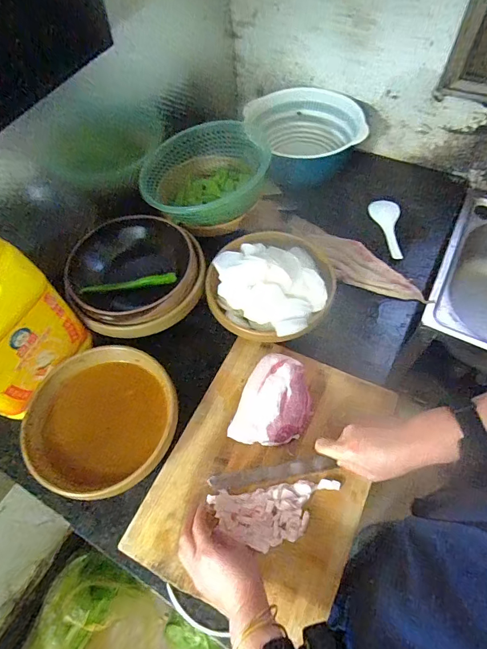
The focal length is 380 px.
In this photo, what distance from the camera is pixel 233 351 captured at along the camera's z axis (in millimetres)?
676

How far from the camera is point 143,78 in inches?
39.62

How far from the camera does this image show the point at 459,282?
3.224 ft

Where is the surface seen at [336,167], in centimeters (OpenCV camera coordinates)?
(23.6, -39.6, 96.3)

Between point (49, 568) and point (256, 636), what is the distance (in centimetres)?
101.9

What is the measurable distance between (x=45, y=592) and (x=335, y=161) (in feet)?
4.800

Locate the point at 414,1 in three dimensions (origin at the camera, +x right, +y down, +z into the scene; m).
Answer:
(0.322, -0.606, 0.716)

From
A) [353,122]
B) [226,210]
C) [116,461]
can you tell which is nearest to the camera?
[116,461]

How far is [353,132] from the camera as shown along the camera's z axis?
3.015ft

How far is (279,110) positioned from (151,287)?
57.3 centimetres

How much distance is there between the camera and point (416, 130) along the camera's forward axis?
2.952ft

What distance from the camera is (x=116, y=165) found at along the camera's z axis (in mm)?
795

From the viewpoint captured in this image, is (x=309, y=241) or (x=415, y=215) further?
(x=415, y=215)

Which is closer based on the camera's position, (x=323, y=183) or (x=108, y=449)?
(x=108, y=449)

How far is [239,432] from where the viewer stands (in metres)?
0.573

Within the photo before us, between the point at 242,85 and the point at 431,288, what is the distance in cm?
71.2

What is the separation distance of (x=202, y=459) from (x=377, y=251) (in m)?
0.545

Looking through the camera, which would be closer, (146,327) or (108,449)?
(108,449)

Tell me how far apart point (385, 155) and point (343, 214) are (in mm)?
269

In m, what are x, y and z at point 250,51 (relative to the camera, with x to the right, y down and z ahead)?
(0.016, -0.649, 0.904)

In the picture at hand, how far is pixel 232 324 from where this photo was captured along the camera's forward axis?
0.648m

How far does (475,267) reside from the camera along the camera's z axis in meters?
0.968

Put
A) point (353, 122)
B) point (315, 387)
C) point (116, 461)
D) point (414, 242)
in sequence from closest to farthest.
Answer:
point (116, 461) → point (315, 387) → point (414, 242) → point (353, 122)
